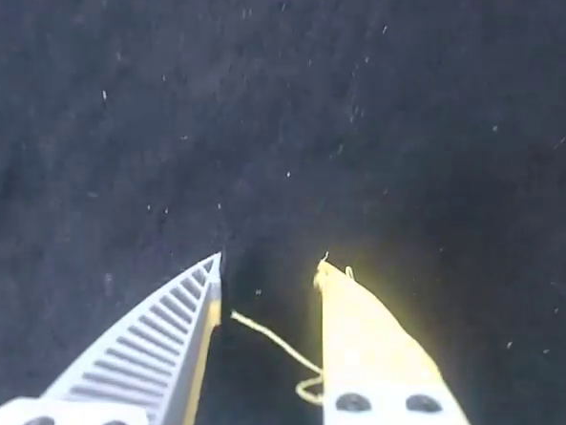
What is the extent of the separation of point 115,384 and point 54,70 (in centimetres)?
10.2

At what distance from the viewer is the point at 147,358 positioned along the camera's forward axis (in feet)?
0.29

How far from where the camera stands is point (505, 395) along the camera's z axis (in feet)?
0.49

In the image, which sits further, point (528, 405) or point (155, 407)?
point (528, 405)

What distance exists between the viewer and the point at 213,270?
0.12m

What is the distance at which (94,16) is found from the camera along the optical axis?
13.8cm

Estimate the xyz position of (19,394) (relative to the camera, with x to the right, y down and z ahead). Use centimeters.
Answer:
(-7.7, 5.3, 12.7)

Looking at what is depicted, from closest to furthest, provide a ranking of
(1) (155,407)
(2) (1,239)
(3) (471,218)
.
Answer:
(1) (155,407) → (2) (1,239) → (3) (471,218)

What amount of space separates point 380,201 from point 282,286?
4.3 centimetres

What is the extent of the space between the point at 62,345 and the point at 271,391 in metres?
0.07

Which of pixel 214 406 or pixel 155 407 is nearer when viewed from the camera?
pixel 155 407

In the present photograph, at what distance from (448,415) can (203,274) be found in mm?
66

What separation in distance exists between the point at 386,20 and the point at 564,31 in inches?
2.73

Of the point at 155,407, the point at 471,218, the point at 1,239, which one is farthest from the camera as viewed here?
the point at 471,218

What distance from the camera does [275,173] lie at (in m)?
0.14

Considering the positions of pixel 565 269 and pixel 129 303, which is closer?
pixel 129 303

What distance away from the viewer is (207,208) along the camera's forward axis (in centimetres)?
13.8

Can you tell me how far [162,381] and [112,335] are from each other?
0.058 feet

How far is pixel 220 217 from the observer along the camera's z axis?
13.9 cm

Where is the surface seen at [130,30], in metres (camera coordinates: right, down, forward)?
(-0.049, -0.059, 0.139)

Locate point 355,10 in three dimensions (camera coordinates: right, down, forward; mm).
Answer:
(25, -70, 151)

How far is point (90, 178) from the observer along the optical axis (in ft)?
0.44

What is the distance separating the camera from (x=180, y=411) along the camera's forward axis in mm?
84
